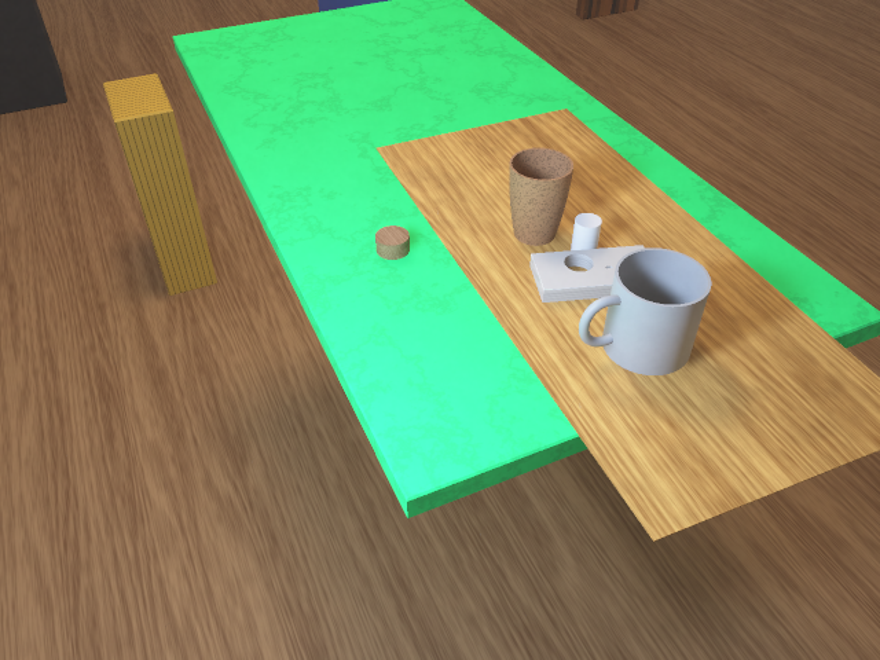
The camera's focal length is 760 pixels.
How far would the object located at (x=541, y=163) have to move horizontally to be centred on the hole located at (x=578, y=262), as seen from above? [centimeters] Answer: ~8.9 cm.
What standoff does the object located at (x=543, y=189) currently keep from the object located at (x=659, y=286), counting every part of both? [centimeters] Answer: ~13.4 cm.
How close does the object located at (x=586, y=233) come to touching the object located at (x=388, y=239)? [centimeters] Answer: ~18.6 cm.
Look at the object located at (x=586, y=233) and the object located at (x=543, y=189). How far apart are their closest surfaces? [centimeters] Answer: ~1.7 cm.
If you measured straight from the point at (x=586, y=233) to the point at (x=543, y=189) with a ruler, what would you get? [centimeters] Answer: ~7.1 cm.
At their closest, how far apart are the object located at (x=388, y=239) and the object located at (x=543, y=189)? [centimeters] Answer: ~12.0 cm.
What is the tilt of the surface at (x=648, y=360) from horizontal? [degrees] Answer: ~90 degrees.
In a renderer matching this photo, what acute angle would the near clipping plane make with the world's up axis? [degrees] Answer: ~43 degrees.
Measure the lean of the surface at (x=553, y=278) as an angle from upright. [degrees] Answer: ~90 degrees.
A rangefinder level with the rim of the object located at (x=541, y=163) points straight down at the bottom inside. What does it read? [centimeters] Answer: ~8.5 cm.
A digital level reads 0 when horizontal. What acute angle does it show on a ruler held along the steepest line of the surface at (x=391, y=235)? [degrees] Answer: ~0 degrees.
